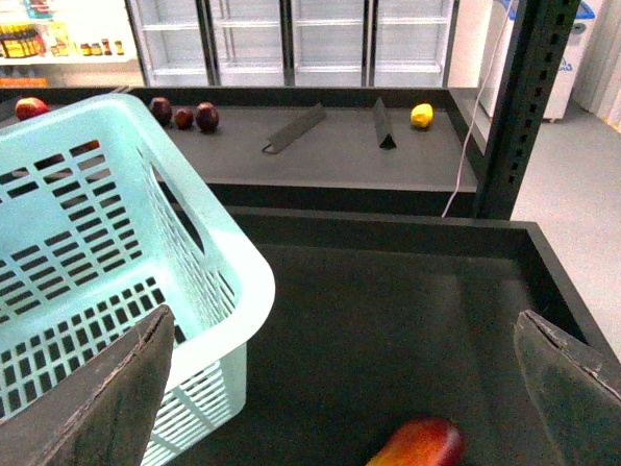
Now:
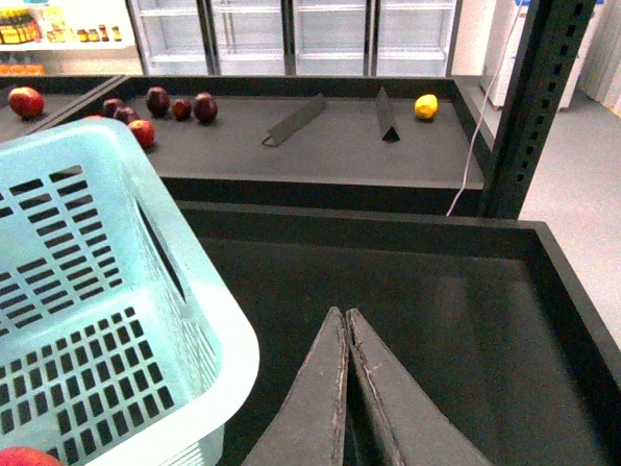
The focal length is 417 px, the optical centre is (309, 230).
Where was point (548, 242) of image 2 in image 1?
[539, 240]
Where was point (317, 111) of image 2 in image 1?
[316, 120]
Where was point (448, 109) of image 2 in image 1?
[443, 118]
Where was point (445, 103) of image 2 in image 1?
[440, 112]
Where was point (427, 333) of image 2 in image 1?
[423, 327]
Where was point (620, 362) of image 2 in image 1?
[606, 350]
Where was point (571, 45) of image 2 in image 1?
[555, 52]
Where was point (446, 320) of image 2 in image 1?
[441, 315]
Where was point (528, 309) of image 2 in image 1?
[520, 304]
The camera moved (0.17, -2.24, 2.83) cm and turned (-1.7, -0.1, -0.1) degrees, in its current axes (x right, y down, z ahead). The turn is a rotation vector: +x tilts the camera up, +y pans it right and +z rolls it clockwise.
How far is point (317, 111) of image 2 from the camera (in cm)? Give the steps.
In image 1: (316, 120)
Lens distortion: small
Without the rotation = (316, 120) rotated by (1.7, 0.1, 0.1) degrees = (317, 107)
Parallax in y = 107 - 111 = -4 px, too small to triangulate
Depth by eye ~ 136.2 cm
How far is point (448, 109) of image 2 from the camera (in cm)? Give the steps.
In image 1: (443, 118)
Lens distortion: small
Without the rotation = (443, 118) rotated by (1.7, 0.1, 0.1) degrees = (445, 105)
Parallax in y = 105 - 109 = -4 px, too small to triangulate
Depth by eye ~ 136.5 cm
